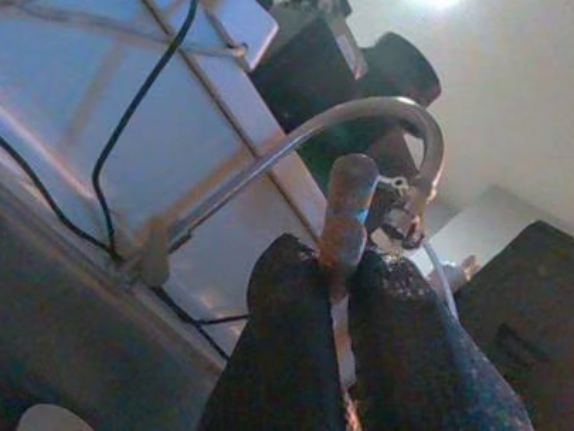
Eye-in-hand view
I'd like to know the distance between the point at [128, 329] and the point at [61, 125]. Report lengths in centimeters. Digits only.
20.4
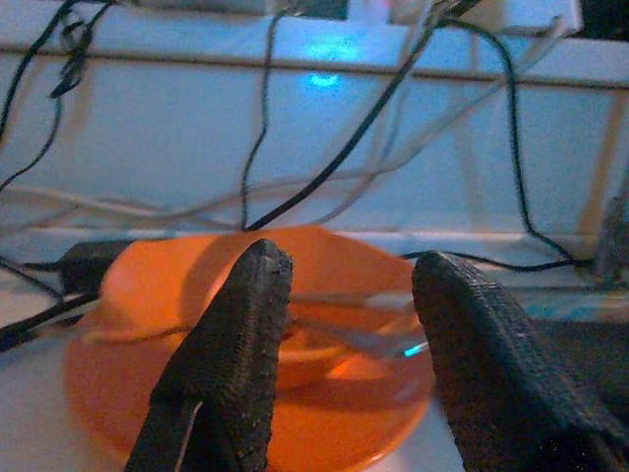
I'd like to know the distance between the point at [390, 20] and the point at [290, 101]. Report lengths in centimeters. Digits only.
13.9
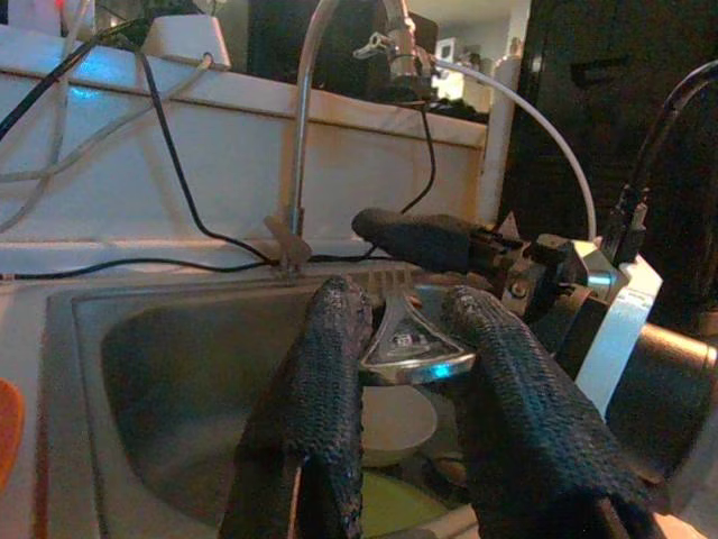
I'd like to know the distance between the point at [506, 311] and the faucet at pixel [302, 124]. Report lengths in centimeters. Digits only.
49.5
